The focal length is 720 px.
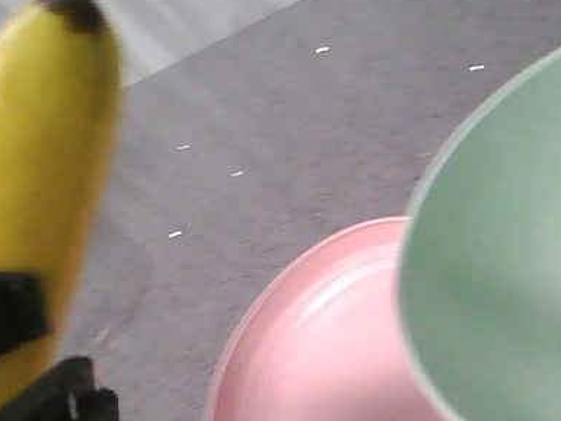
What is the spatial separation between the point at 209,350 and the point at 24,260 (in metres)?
0.33

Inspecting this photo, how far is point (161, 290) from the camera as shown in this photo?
25.23 inches

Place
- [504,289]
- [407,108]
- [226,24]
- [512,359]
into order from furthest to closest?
[226,24], [407,108], [504,289], [512,359]

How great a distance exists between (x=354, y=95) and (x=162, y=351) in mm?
272

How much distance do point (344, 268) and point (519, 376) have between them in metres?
0.19

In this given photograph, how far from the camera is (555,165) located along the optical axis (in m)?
0.33

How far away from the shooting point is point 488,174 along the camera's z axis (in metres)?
0.32

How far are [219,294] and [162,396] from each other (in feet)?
0.29

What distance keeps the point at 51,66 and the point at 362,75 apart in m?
0.48

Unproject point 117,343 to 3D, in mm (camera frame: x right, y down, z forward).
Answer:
(-140, 114, 632)

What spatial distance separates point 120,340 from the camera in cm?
63.4

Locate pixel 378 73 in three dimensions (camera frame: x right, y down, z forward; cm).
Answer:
(8.6, -12.1, 62.8)

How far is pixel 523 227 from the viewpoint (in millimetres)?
327

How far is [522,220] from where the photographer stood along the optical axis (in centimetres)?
32.7

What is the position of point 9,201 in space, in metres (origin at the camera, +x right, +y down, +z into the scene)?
(-0.077, -0.003, 0.210)

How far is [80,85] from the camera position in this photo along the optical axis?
193 mm

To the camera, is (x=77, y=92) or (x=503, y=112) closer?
(x=77, y=92)

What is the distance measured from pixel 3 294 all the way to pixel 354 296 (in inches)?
10.55

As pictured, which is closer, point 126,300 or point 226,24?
point 126,300

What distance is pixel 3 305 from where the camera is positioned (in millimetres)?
217

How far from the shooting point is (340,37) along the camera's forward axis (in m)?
0.73

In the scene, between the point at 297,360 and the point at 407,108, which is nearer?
the point at 297,360

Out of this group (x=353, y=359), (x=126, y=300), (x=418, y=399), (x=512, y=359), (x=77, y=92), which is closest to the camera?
(x=77, y=92)
